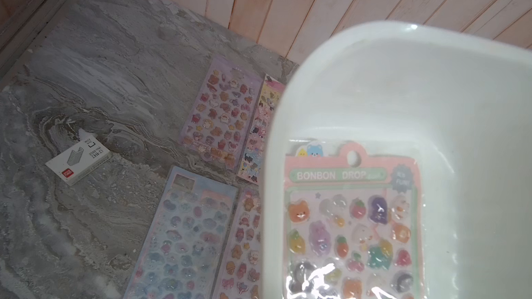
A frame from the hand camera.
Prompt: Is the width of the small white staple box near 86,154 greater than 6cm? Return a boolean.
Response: False

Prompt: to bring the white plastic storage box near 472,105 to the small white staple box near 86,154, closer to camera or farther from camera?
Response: Farther.

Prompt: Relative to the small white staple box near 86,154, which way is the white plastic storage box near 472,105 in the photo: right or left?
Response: Right.

